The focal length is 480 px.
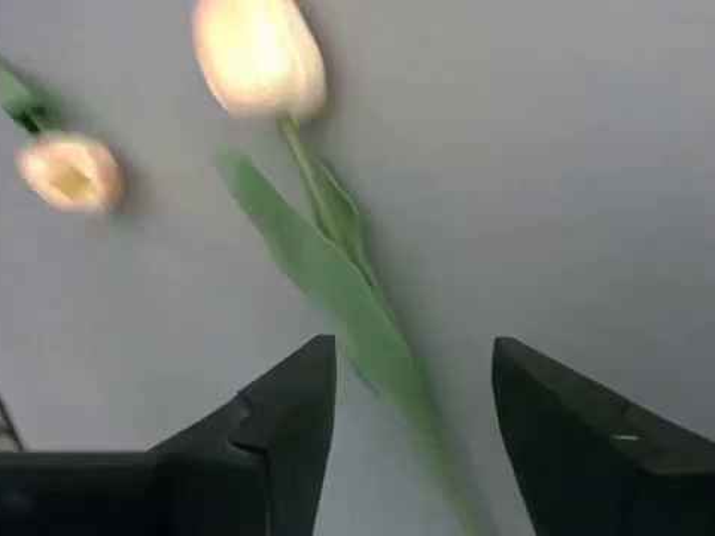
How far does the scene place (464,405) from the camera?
135 millimetres

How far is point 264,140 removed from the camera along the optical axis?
0.545 feet

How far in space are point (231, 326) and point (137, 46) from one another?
120 mm

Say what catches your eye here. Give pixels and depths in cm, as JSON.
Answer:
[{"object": "loose cream tulip", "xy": [259, 55], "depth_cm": 13.3}]

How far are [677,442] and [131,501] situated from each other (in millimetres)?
62

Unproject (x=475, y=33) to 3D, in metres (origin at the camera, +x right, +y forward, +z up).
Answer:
(0.030, 0.120, 0.059)

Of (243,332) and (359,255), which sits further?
(243,332)

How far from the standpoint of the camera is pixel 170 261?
208mm

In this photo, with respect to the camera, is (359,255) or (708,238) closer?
(708,238)

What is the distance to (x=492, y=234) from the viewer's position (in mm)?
124

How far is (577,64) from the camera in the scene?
4.24 inches

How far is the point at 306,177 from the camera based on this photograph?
0.148 metres

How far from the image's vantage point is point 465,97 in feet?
0.401

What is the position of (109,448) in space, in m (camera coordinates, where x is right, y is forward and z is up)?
(-0.135, 0.264, -0.098)

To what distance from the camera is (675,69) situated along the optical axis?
9.8cm

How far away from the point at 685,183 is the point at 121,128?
212 mm

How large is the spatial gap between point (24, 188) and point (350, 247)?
0.231 m
